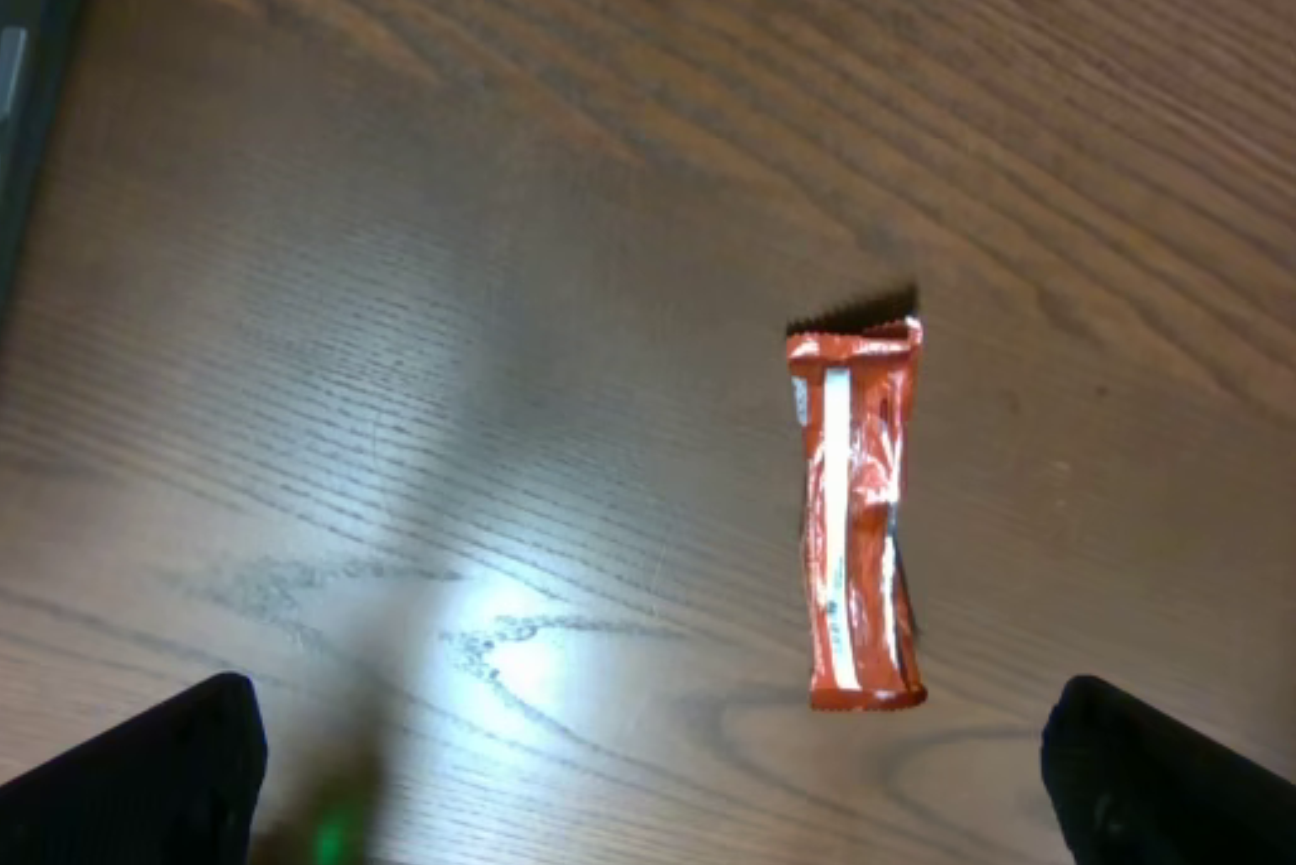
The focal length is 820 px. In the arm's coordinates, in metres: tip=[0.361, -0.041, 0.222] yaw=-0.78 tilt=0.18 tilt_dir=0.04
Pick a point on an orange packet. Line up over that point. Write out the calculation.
Orange packet: pixel (850, 366)
Going straight down, the gripper lands at: (574, 328)
Offset right in the image ≈ 0.105 m
Offset up in the image ≈ -0.012 m
Image right, in the arm's axes = (cos(yaw), sin(yaw)) = (cos(-0.78), sin(-0.78)) = (0.711, -0.703)
Image up, in the arm's axes = (-sin(yaw), cos(yaw)) = (0.703, 0.711)
Move = offset right × image right + offset up × image up = 0.105 × (0.711, -0.703) + (-0.012) × (0.703, 0.711) = (0.066, -0.082) m
Target = tip + move = (0.361, -0.041) + (0.066, -0.082) = (0.427, -0.123) m
Distance to move = √(0.066² + (-0.082)²) = 0.105 m
Lined up to begin with (within 0.02 m)? 0.105 ≥ 0.02, so no
